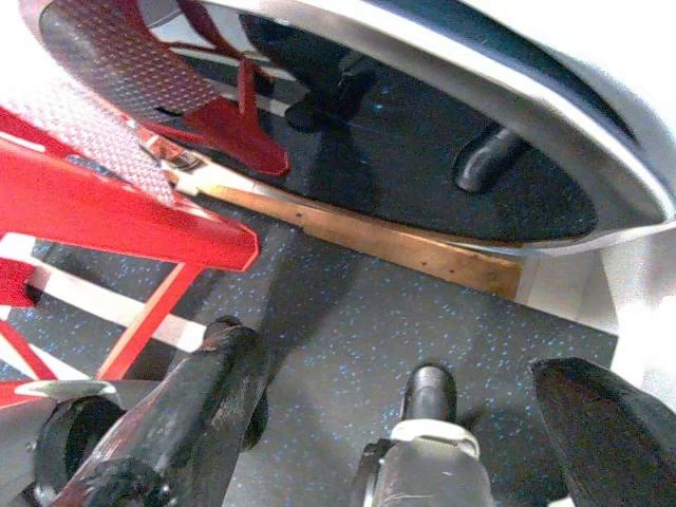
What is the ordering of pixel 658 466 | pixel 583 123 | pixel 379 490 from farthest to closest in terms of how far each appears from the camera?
pixel 379 490, pixel 583 123, pixel 658 466

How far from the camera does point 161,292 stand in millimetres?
566

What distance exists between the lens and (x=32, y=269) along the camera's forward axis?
2.389 feet

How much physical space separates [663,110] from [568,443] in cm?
14.5

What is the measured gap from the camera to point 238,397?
3.06 inches

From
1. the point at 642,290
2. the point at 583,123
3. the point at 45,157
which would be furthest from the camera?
the point at 642,290

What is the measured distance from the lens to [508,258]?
63.3 centimetres

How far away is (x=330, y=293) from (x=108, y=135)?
37.9cm

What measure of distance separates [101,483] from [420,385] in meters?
0.55

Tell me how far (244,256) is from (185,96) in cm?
30.9

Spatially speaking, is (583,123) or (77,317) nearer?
(583,123)

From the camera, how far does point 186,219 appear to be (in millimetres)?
521

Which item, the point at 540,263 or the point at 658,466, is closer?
the point at 658,466

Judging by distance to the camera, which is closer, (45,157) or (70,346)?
(45,157)

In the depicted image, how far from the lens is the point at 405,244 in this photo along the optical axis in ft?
2.17

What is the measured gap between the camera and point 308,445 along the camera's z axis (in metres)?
0.62

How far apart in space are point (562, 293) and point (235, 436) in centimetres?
68.7

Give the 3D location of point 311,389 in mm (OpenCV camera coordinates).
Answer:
(-39, 204, 628)

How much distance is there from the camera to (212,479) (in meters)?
0.07

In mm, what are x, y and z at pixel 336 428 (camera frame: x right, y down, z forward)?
(-1, 256, 614)

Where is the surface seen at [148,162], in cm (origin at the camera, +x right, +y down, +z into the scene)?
(-16.3, -7.7, 36.7)

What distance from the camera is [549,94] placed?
14.8cm

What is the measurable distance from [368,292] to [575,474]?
547 millimetres
